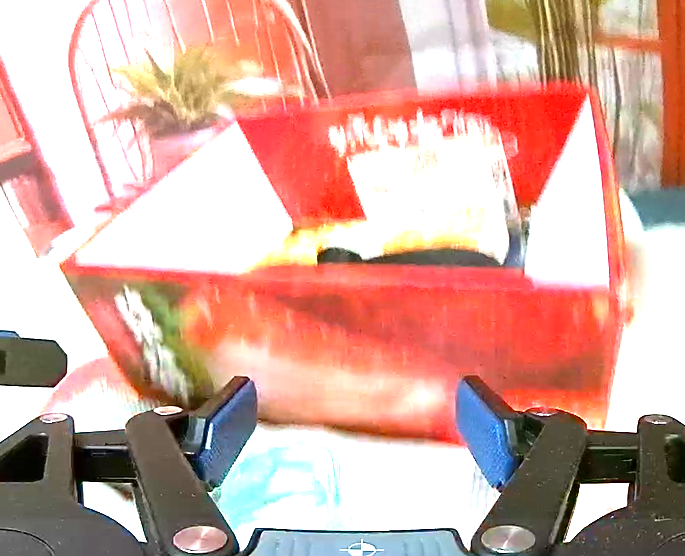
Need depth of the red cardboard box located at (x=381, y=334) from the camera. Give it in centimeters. 21.8
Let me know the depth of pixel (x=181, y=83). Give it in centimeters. 66.5
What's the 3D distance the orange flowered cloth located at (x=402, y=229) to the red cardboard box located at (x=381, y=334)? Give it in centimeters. 16.7
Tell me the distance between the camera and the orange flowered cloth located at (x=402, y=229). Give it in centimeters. 37.2
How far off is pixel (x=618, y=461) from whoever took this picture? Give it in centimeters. 7.9
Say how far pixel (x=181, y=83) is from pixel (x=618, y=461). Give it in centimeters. 71.2
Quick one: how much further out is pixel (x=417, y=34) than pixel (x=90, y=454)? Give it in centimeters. 45.8
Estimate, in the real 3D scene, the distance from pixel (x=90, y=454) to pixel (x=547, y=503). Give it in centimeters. 7.5
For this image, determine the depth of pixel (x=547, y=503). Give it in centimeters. 6.2
